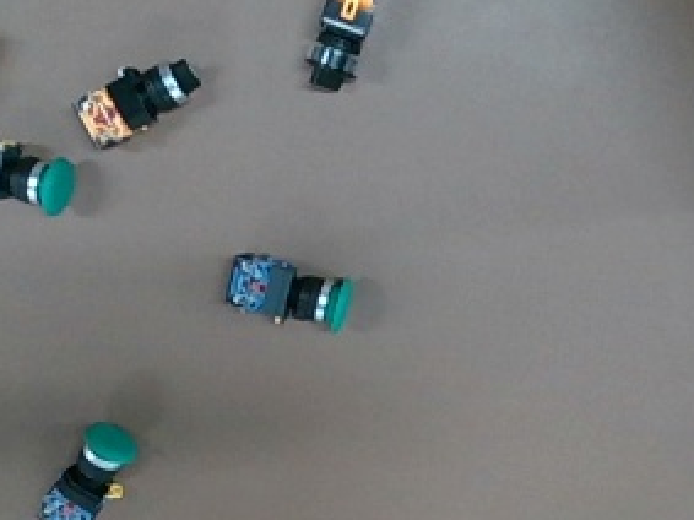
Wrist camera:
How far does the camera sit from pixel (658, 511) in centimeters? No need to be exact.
about 66 centimeters
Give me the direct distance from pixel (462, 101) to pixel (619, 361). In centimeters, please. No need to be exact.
about 21 centimeters
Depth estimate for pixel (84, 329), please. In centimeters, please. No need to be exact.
about 66 centimeters
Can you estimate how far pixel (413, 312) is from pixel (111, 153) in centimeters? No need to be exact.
about 23 centimeters
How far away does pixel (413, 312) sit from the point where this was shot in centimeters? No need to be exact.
about 65 centimeters
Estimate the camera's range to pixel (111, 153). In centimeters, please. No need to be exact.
about 64 centimeters
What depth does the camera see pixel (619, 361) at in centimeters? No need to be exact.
about 64 centimeters
